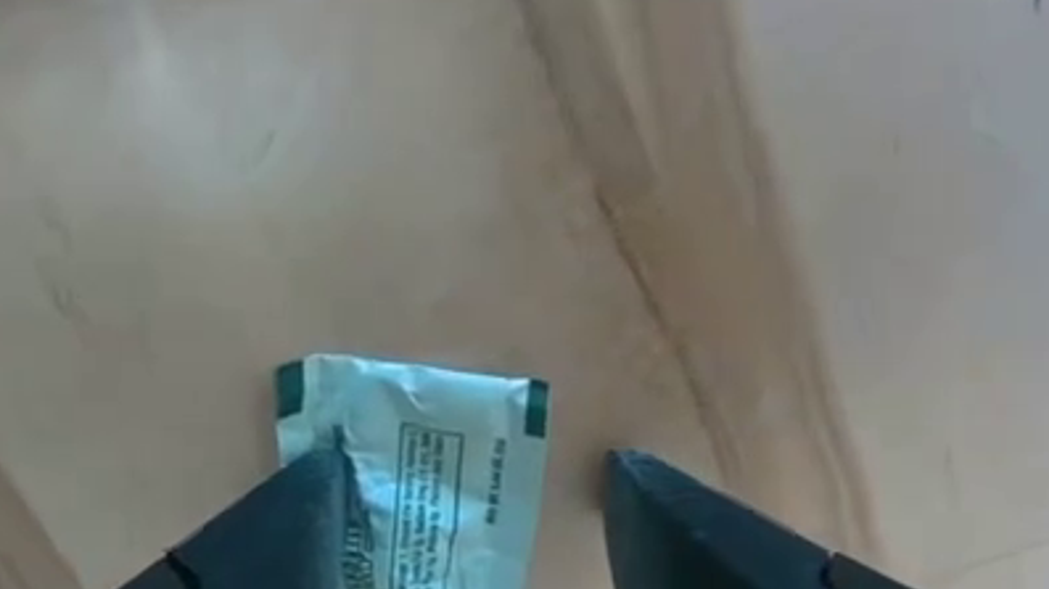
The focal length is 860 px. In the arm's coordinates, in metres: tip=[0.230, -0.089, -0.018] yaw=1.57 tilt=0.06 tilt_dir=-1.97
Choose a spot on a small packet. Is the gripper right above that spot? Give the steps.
Small packet: pixel (442, 429)
Where the gripper would land: (494, 495)
Offset right in the image: about -0.007 m
Offset up in the image: about 0.015 m
Image right, in the arm's axes = (cos(yaw), sin(yaw)) = (cos(1.57), sin(1.57)) = (0.001, 1.000)
Image up, in the arm's axes = (-sin(yaw), cos(yaw)) = (-1.000, 0.001)
Move = offset right * image right + offset up * image up = -0.007 * (0.001, 1.000) + 0.015 * (-1.000, 0.001) = (-0.015, -0.007) m
Goal = tip + move = (0.230, -0.089) + (-0.015, -0.007) = (0.215, -0.096) m
Length of the move = sqrt((-0.015)^2 + (-0.007)^2) = 0.017 m
Lined up (within 0.02 m)? 0.017 < 0.02, so yes
